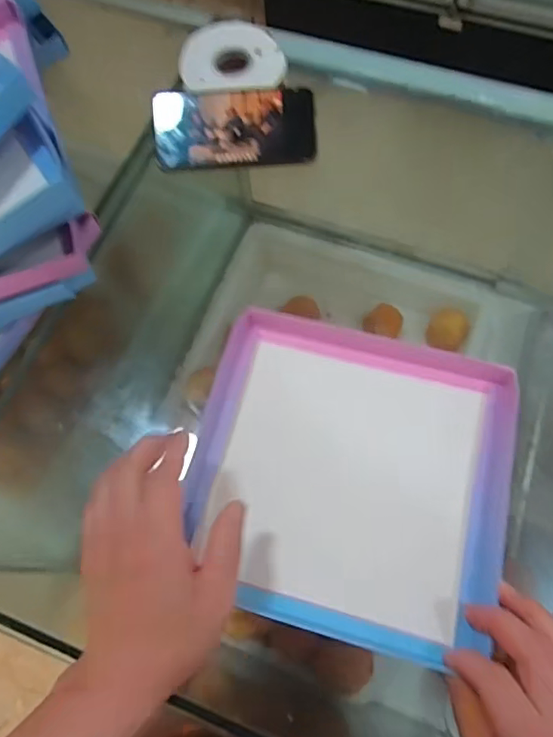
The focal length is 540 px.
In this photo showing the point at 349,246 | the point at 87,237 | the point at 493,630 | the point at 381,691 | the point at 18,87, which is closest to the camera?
the point at 493,630

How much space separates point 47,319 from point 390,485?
0.33 metres

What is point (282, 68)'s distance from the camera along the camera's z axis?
1.838 feet

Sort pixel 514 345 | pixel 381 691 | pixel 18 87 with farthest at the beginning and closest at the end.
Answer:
pixel 514 345, pixel 381 691, pixel 18 87

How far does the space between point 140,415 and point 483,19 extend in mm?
1482

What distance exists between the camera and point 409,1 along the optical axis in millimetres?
1623

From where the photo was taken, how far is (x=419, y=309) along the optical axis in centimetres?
86.6

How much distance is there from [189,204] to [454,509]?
60.2 centimetres

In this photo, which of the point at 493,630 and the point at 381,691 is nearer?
the point at 493,630

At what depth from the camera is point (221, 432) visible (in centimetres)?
44.1

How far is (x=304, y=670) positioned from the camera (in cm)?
59.6

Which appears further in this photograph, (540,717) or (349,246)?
(349,246)

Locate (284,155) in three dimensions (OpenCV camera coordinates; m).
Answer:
(0.008, -0.212, 0.542)

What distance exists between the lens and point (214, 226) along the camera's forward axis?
868mm

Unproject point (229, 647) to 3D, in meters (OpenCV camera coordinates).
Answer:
(-0.052, 0.305, 0.596)

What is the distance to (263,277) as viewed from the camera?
2.905 feet

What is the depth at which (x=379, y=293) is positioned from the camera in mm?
887

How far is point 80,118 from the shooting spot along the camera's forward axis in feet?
4.58

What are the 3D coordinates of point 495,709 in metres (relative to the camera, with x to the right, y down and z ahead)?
(0.131, 0.204, 0.326)

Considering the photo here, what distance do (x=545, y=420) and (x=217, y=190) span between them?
60.0 cm

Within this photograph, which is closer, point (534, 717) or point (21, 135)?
point (534, 717)

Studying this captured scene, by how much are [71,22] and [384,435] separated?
1.33 metres

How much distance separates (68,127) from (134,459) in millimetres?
1267
